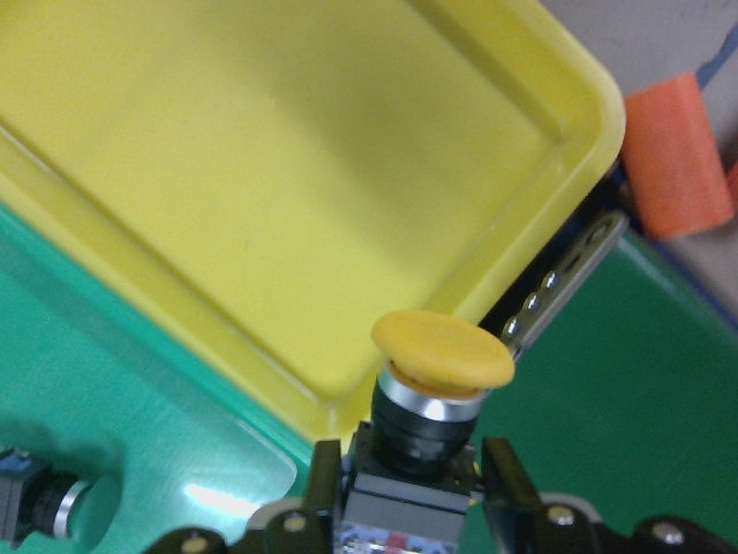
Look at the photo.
Q: How much distance separates the camera from the spot at 183,242?
A: Estimated at 29.7 cm.
Q: I'd like to know the distance between the spot at 29,64 and the spot at 602,394.
A: It's about 34.1 cm.
Q: How far away from the viewer does the spot at 654,338 sit?
A: About 25.8 cm.
Q: Could you work out the distance between the spot at 701,107 and the spot at 541,181?
A: I'd say 8.9 cm.
Q: How much more distant than the spot at 638,382 is the spot at 541,181?
A: Roughly 4.8 cm.
Q: Give the depth of the spot at 701,107 relative to the camera.
A: The spot at 701,107 sits about 28.5 cm away.
